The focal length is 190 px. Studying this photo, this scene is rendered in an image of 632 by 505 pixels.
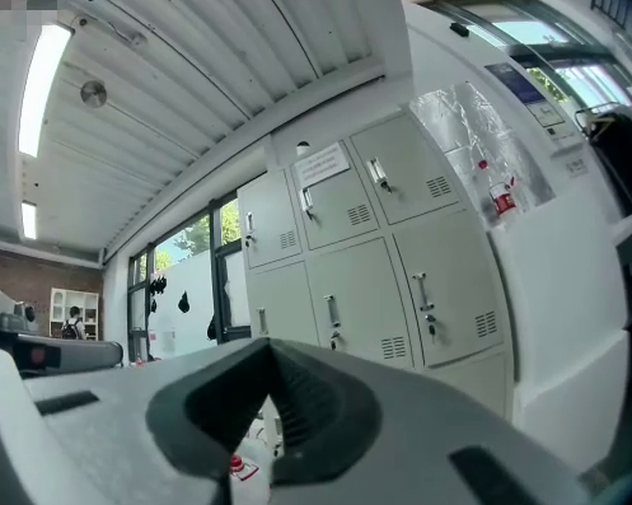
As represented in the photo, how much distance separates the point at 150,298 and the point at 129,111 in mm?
2554

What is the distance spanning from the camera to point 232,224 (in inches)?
74.86

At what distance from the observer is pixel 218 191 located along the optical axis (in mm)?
1893

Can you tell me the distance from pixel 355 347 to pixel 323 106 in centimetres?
173.3

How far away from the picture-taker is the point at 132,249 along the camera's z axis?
249.3 centimetres

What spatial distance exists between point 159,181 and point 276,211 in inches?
80.82

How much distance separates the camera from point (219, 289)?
67.13 inches

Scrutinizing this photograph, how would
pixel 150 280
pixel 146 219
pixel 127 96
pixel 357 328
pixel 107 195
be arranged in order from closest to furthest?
pixel 357 328 → pixel 127 96 → pixel 107 195 → pixel 146 219 → pixel 150 280

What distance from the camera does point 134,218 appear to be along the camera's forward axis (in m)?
2.135

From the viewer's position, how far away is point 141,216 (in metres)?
2.020

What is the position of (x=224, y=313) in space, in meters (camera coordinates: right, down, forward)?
(-0.856, 0.598, 1.653)

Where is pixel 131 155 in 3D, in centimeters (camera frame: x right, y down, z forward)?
(-182.7, -101.6, 126.6)

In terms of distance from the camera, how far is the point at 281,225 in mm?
790

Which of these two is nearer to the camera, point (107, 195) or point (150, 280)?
point (107, 195)

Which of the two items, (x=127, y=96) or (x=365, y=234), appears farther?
(x=127, y=96)

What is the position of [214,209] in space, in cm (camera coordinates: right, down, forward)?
(-115.4, -50.5, 197.0)

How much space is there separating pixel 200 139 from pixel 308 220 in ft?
5.416

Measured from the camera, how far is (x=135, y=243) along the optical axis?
233.3cm

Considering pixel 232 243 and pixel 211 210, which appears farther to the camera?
pixel 211 210

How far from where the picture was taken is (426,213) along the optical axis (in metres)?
0.611

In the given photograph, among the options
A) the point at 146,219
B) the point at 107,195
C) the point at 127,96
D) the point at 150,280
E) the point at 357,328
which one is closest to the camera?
the point at 357,328

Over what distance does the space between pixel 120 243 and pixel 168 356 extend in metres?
2.671

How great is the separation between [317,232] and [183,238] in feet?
7.574
